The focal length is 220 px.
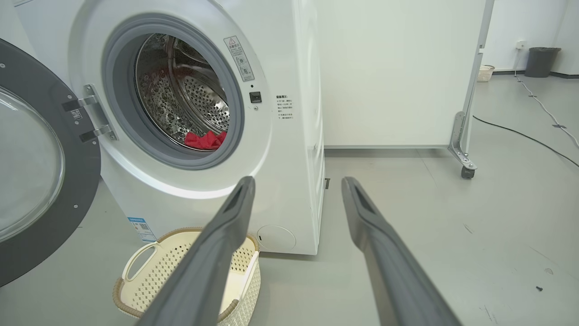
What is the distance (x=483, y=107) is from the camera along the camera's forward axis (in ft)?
4.778

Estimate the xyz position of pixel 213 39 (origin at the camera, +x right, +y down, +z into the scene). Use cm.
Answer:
(-13.1, -24.0, 37.7)

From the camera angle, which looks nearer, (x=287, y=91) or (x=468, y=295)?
(x=287, y=91)

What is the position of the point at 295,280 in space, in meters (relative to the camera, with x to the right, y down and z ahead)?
(0.015, 0.260, 0.570)

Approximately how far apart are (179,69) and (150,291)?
2.295ft

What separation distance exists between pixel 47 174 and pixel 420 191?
103.9 cm

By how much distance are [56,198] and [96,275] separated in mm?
365

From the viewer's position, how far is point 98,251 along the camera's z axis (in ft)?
2.407

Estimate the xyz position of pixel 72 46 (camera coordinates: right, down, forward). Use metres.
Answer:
(-0.431, -0.262, 0.416)

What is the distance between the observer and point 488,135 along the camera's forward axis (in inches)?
44.90

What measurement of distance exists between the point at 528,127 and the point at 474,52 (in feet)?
2.575

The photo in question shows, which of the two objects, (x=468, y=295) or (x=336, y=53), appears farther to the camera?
(x=336, y=53)

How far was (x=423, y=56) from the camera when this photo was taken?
30.65 inches

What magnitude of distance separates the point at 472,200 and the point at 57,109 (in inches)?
45.20

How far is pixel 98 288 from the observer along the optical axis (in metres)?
0.604

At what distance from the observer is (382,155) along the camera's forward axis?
3.596 feet

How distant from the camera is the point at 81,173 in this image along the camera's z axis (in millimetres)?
452

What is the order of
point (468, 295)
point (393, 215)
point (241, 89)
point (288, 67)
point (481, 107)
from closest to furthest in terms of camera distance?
point (288, 67) → point (241, 89) → point (468, 295) → point (393, 215) → point (481, 107)

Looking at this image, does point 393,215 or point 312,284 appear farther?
point 393,215

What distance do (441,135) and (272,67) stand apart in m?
0.872

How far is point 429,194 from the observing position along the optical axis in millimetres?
803

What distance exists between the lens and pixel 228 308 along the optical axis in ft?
1.264

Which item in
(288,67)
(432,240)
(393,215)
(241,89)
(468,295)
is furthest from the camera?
(393,215)
